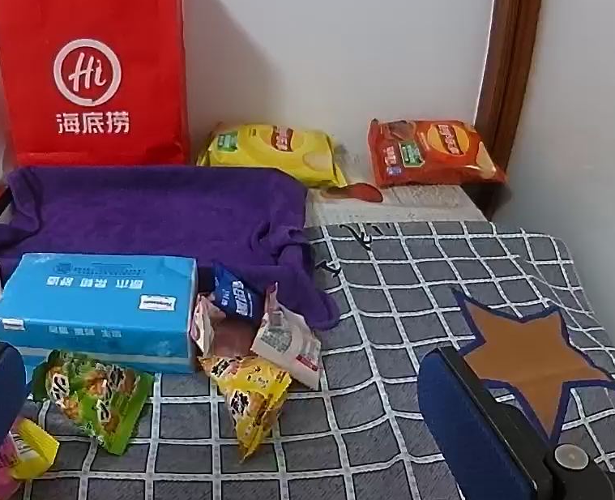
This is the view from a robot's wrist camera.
distance to point column 119, row 32 minus distance to point column 545, row 357: 9 cm
foreground pick, point column 246, row 479 vs point column 108, row 105: point column 246, row 479
depth at point column 186, row 462: 30 cm
true distance point column 108, row 105 to point column 545, row 357: 55 cm
distance from point column 522, row 306 to point column 429, row 108: 38 cm
point column 429, row 108 camera range: 74 cm
point column 522, row 306 depth value: 48 cm
